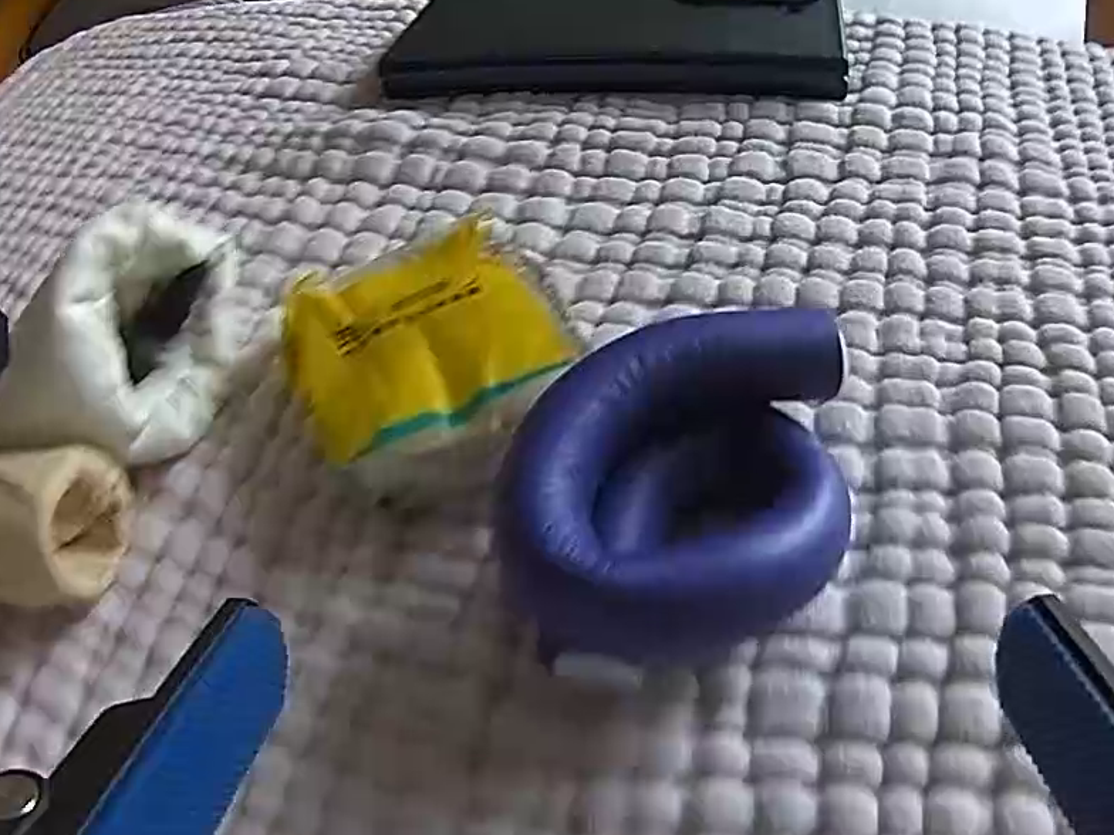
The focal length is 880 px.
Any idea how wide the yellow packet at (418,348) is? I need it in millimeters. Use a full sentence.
The width of the yellow packet at (418,348) is 58 mm.
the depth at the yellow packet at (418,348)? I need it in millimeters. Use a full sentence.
Along the camera's viewing axis, the yellow packet at (418,348) is 176 mm out.
